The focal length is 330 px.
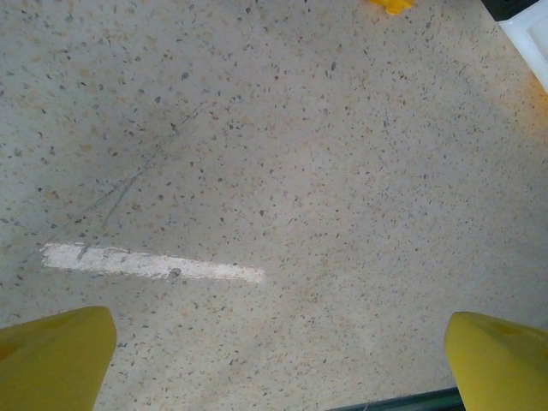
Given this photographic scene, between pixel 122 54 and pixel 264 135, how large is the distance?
87 mm

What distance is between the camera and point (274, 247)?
240 mm

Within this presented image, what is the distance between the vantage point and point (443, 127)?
0.915 ft

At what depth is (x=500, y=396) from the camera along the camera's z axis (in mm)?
71

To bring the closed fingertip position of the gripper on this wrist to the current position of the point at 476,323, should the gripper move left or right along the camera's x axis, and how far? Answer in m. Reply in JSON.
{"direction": "right", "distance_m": 0.048}

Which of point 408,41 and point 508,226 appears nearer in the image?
point 408,41

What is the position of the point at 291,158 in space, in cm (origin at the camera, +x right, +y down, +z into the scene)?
(1.2, -3.1, 22.1)

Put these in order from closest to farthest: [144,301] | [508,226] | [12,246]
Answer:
[12,246], [144,301], [508,226]

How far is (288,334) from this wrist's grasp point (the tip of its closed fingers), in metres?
0.199

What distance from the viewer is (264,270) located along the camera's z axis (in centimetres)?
24.3

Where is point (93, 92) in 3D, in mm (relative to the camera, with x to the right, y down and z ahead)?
(-86, -54, 158)

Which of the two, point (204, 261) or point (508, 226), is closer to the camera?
point (204, 261)

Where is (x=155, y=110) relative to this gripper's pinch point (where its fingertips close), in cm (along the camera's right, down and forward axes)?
(-6.3, -8.3, 8.1)

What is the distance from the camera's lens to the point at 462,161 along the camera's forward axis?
0.306 metres

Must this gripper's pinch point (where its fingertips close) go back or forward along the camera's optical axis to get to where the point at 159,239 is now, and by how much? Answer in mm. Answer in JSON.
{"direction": "forward", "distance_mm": 105}

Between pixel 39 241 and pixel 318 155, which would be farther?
pixel 318 155

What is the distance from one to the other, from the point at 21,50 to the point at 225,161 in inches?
4.20

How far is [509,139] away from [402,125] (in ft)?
0.506

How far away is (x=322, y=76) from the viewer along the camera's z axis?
21.1cm

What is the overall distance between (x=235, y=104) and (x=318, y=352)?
0.231m

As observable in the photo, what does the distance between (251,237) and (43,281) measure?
121mm

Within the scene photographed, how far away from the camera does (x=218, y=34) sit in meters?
0.175

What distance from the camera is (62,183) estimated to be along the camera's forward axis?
165 mm

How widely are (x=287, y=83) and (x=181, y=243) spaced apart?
4.62 inches

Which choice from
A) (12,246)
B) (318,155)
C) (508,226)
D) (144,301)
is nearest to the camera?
(12,246)

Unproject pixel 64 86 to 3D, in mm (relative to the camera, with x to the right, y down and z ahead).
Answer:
(-97, -55, 152)

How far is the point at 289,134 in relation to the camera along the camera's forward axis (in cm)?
21.5
